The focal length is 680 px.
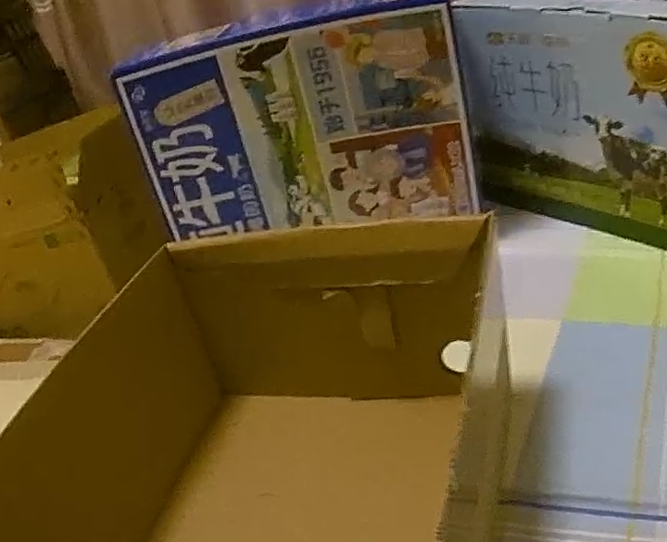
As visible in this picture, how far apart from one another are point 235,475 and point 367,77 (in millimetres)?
322

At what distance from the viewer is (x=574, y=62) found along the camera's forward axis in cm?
52.7

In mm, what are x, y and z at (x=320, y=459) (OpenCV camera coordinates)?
(-8, 116, 421)

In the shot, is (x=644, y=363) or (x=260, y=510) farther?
(x=644, y=363)

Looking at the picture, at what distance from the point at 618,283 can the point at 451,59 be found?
218 mm

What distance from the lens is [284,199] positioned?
0.601 metres

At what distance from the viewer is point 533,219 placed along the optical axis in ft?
2.096

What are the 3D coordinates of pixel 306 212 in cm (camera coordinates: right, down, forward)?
(-2.4, -5.1, 60.7)

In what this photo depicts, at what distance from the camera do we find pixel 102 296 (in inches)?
48.75

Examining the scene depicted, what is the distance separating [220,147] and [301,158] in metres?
0.069

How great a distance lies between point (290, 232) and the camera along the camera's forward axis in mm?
414

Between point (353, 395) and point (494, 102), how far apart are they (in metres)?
0.316

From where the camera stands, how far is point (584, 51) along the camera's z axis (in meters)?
0.517

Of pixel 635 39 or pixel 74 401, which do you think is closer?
pixel 74 401

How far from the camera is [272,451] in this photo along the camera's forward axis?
43.7cm

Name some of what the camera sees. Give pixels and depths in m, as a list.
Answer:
- cardboard box (182,376): 0.450 m

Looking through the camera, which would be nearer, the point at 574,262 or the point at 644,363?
the point at 644,363

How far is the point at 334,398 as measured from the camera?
46.7 cm
